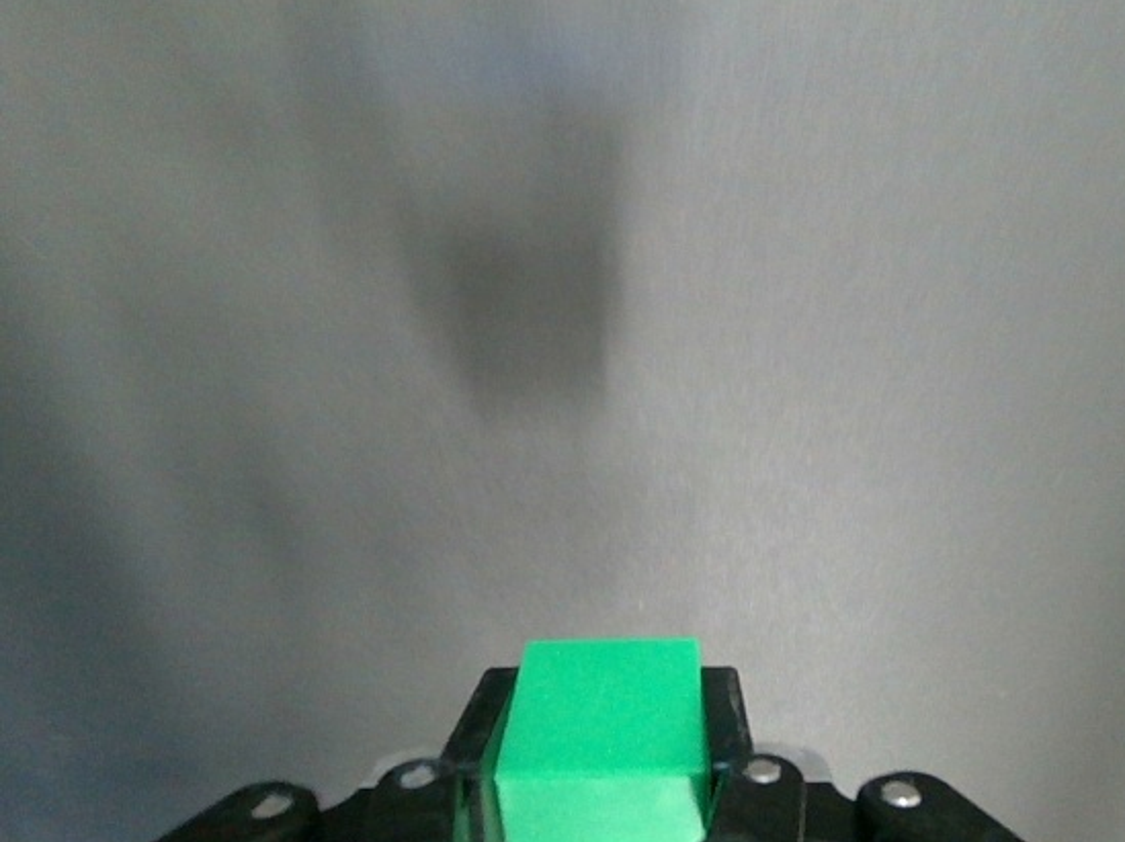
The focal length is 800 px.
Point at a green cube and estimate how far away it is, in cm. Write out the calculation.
Pixel: (603, 767)
Endpoints: (496, 777), (707, 777)
Span in the image = 707 - 496 = 211 px
Real span: about 3.4 cm
Depth = focal length * real span / span in the image = 800 * 3.4 / 211 = 12.9 cm
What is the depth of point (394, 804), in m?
0.11
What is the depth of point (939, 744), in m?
0.29
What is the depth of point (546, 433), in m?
0.22
